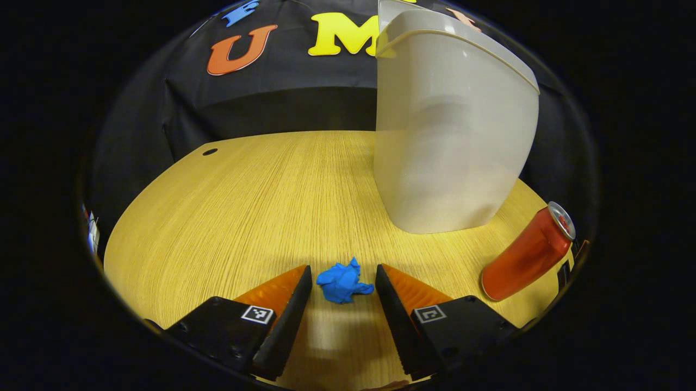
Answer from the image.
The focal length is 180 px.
Query: Need depth of the point at (318, 101) from the camera.
Result: 45.5 cm.
Query: For this image, determine the depth of the point at (259, 306).
Result: 7.5 cm.
Query: camera to the point at (211, 179) distance pls
Result: 26.3 cm.
Query: Is the point at (249, 231) further away from the camera than the point at (242, 96)? Write 1 for yes and 0 for no.
Result: 0
Query: how far the point at (370, 233) from the point at (242, 96)
Result: 61.7 cm.
Query: how far away is the point at (370, 233) from the camera in this shot
Result: 18.4 cm.
Query: I'd like the distance from the camera to the point at (410, 207).
Result: 16.5 cm.
